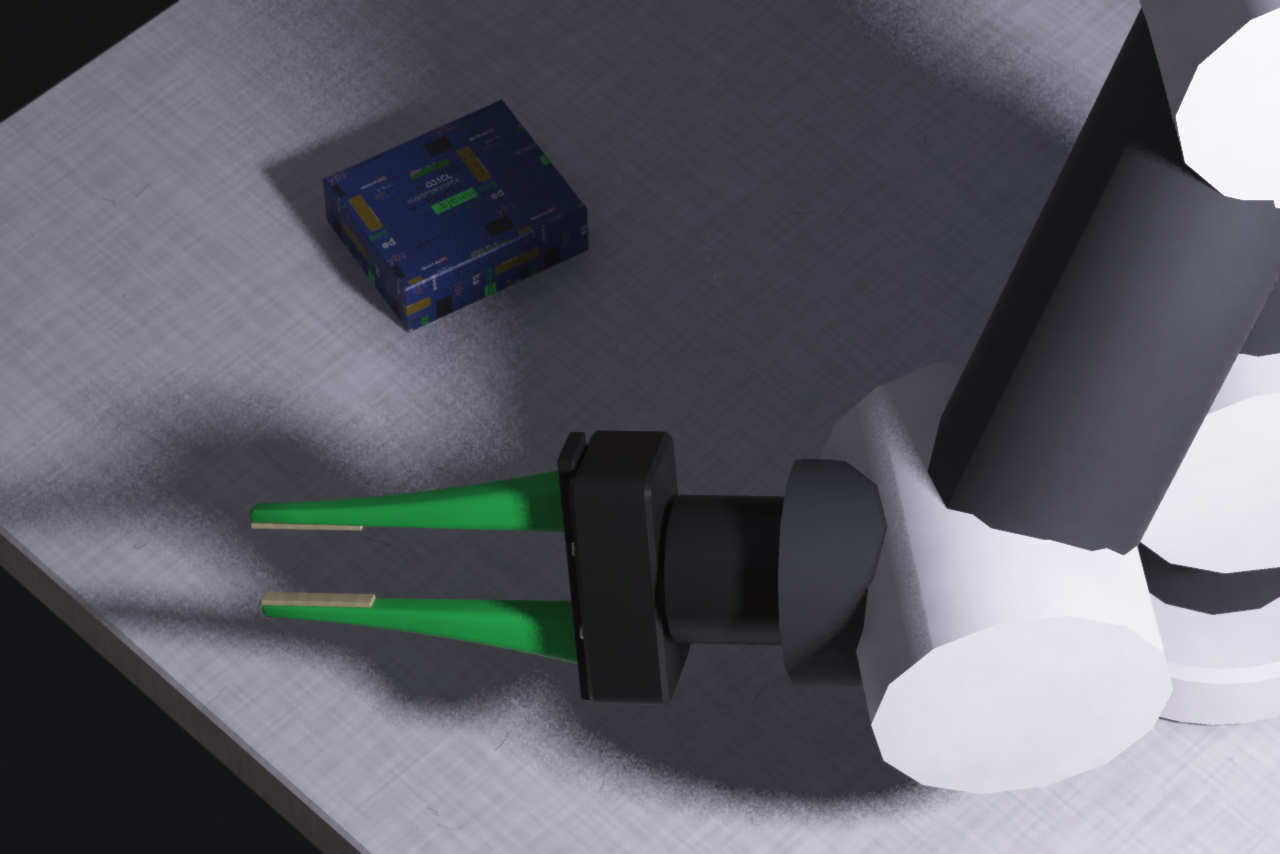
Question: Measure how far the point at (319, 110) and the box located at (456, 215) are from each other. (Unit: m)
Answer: around 0.11m

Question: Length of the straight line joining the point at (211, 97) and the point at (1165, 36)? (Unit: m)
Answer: around 0.58m

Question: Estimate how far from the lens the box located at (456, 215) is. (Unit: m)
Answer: around 1.83m

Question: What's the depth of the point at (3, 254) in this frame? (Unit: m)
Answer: around 1.86m

